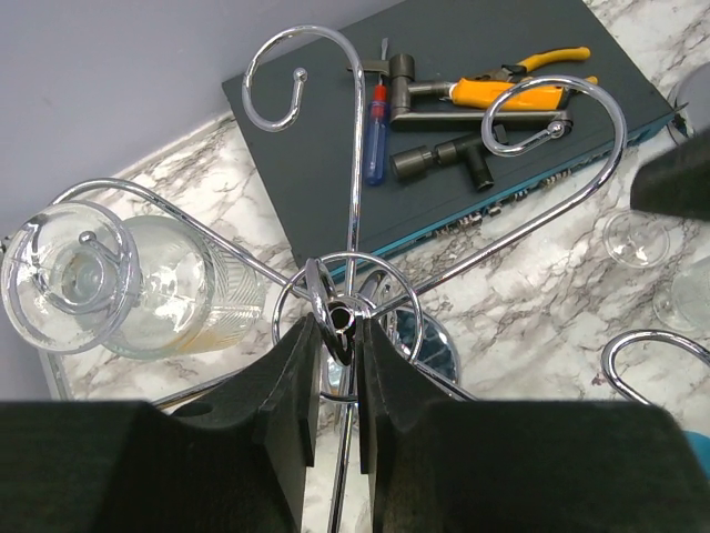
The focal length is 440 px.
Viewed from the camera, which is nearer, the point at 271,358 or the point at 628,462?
the point at 628,462

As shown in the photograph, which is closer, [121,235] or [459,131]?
[121,235]

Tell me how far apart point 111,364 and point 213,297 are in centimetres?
39.1

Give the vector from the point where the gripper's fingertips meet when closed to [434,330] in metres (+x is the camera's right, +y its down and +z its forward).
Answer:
(0.087, 0.043, 0.314)

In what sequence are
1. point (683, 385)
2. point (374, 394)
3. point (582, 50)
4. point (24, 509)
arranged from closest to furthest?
point (24, 509), point (374, 394), point (683, 385), point (582, 50)

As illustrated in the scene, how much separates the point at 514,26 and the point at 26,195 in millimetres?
638

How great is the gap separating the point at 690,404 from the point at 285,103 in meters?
0.546

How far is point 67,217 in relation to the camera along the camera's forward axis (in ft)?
0.516

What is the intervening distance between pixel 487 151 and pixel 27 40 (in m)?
0.464

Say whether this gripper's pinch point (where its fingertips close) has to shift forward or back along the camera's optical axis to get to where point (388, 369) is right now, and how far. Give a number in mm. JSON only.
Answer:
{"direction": "back", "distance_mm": 54}

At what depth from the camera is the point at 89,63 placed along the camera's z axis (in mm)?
445

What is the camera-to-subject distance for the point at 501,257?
49.0 cm

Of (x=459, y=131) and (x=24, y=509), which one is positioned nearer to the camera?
(x=24, y=509)

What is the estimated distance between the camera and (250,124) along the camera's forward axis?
20.47 inches

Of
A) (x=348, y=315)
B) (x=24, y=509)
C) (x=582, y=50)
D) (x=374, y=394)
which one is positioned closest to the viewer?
(x=24, y=509)

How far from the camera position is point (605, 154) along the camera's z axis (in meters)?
0.503

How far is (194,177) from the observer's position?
0.559 m

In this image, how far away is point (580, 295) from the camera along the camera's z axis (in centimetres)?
47.0

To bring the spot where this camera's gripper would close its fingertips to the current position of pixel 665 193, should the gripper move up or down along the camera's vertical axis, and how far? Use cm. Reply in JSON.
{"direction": "up", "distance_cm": 4.4}

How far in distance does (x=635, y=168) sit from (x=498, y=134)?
18.0cm

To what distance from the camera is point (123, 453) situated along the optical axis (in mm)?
34

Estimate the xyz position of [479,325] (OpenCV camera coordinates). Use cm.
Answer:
(13.2, 5.9, 47.2)

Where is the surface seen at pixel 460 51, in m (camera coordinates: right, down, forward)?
(0.122, -0.263, 0.516)

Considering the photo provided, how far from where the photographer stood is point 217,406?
0.073m

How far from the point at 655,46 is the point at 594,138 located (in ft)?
0.644

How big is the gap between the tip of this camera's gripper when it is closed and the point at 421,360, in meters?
0.321

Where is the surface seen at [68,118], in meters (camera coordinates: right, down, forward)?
(-0.327, -0.173, 0.484)
